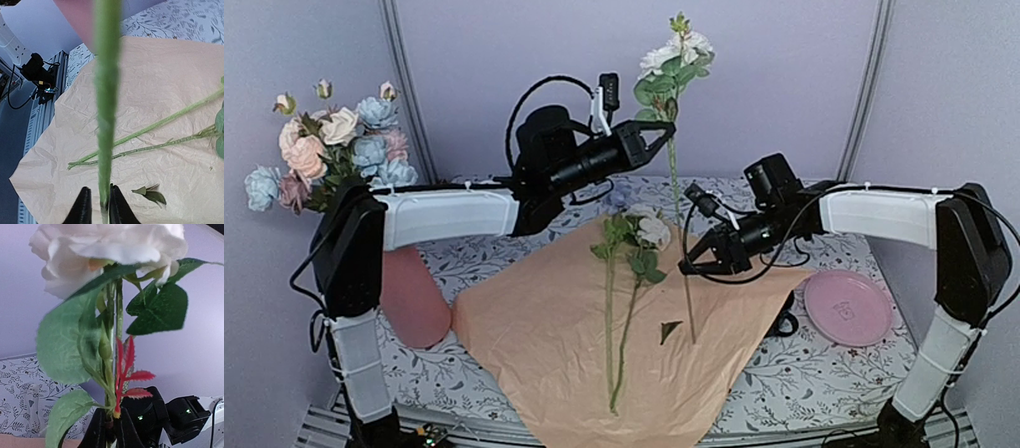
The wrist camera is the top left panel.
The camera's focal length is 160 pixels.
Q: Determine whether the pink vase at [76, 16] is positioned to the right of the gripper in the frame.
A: No
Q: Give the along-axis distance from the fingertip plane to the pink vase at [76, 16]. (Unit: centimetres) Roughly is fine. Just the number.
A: 41
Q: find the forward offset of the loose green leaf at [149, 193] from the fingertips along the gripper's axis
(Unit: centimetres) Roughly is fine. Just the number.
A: 7
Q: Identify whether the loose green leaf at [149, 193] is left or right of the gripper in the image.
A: right
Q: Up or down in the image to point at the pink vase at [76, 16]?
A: up
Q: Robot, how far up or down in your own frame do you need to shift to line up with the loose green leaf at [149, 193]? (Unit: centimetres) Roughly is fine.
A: down 11
